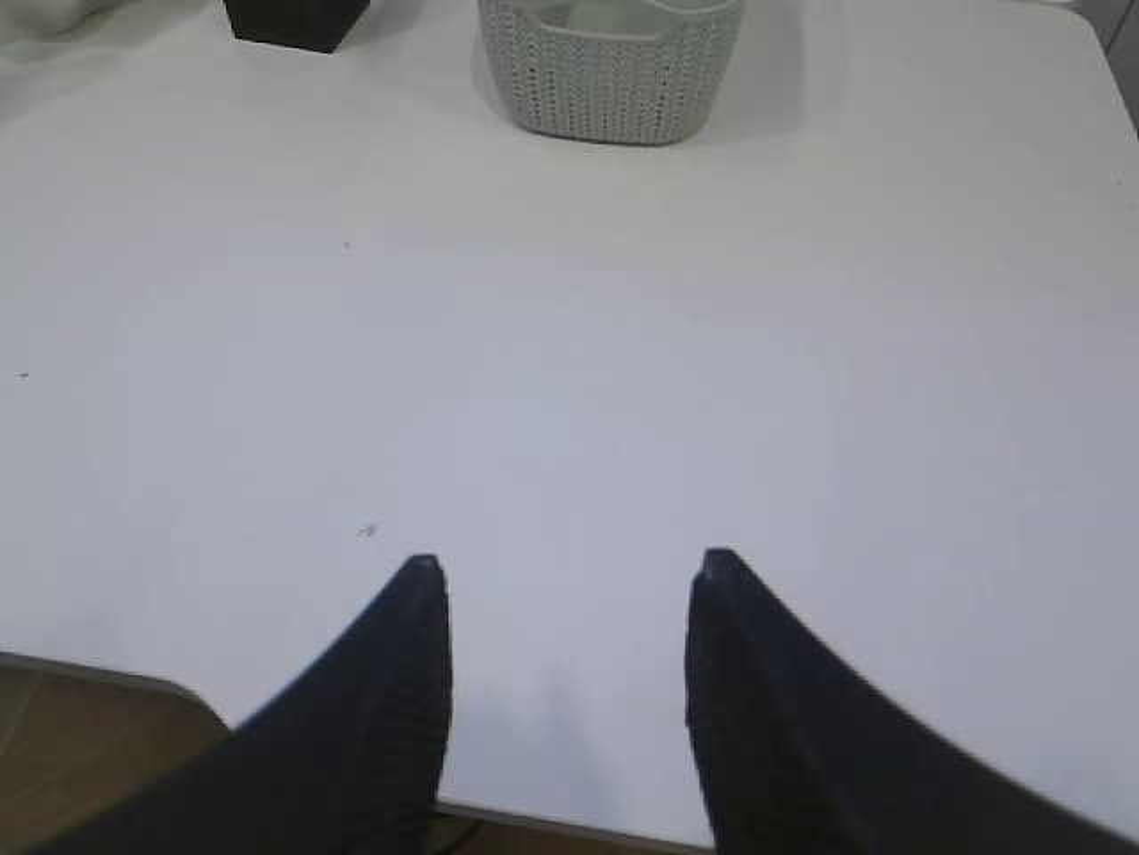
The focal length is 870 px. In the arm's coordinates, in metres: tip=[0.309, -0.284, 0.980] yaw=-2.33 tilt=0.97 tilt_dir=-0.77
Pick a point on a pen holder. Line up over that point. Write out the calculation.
Pen holder: pixel (588, 70)
Going straight down, the gripper lands at: (548, 790)
Error right in the image ≈ 0.024 m
Error up in the image ≈ 0.360 m
Image right, in the arm's axes = (cos(yaw), sin(yaw)) = (cos(-2.33), sin(-2.33)) = (-0.688, -0.725)
Image up, in the arm's axes = (-sin(yaw), cos(yaw)) = (0.725, -0.688)
Move = error right * image right + error up * image up = 0.024 * (-0.688, -0.725) + 0.360 * (0.725, -0.688) = (0.244, -0.265) m
Goal = tip + move = (0.309, -0.284) + (0.244, -0.265) = (0.553, -0.549) m
Distance to move = sqrt(0.244^2 + (-0.265)^2) = 0.360 m
Lined up before the move (within 0.02 m)? 0.360 >= 0.02, so no
